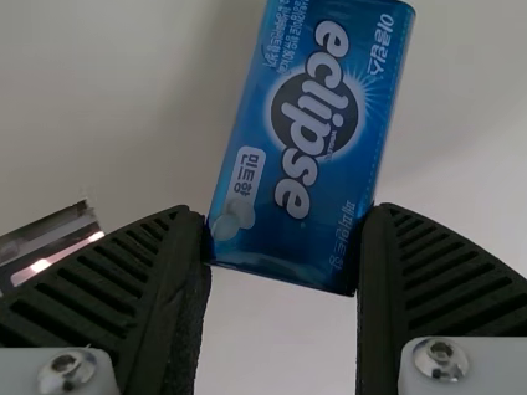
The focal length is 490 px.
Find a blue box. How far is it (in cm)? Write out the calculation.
Pixel: (292, 201)
Opposite edges: (237, 115), (382, 150)
Apparent size = sqrt((382 - 237)**2 + (150 - 115)**2) = 149 px
Physical size ~ 3.6 cm
Distance from the camera = focal length * physical size / apparent size = 490 * 3.6 / 149 = 11.8 cm
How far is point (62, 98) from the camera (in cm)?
14.4
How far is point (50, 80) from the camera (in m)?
0.144
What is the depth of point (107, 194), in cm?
14.8
